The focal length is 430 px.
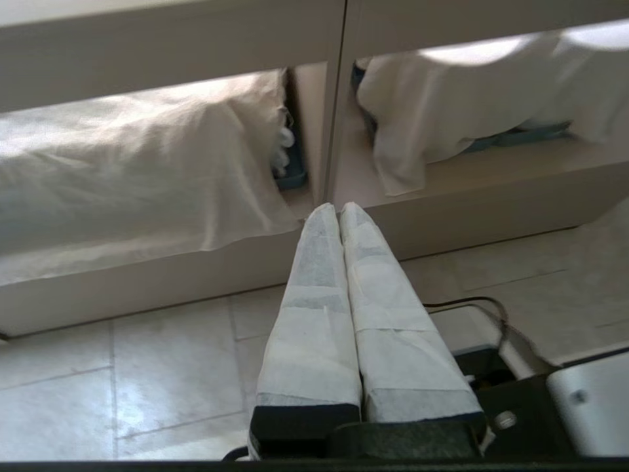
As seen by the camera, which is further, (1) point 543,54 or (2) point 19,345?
(2) point 19,345

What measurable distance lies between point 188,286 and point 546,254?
1.066m

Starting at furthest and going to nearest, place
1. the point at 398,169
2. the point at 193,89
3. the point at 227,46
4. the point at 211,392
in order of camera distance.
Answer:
1. the point at 211,392
2. the point at 398,169
3. the point at 193,89
4. the point at 227,46

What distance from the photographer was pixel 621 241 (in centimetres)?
135.7

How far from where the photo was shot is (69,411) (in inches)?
42.09

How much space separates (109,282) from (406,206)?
0.665m

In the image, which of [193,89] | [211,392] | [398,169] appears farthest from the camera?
[211,392]

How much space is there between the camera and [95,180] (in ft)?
2.407

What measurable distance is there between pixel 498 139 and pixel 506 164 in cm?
5.7

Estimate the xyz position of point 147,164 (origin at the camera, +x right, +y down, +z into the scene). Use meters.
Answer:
(-0.288, -0.123, 0.731)

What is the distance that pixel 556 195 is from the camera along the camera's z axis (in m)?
1.036

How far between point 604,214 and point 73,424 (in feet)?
5.146

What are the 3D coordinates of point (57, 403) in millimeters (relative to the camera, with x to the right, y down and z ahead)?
(-664, 432, 1074)

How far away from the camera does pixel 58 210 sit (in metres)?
0.759

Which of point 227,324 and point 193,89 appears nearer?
point 193,89

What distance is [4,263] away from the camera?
788 millimetres

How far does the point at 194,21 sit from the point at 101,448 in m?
1.058

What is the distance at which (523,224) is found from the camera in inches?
46.94

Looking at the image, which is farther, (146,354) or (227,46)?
(146,354)

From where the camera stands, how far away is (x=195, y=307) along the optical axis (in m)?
1.178

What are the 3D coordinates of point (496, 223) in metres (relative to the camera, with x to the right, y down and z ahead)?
(0.478, -0.032, 1.134)

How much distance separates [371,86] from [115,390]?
3.185 ft

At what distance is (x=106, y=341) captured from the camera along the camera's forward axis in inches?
44.62
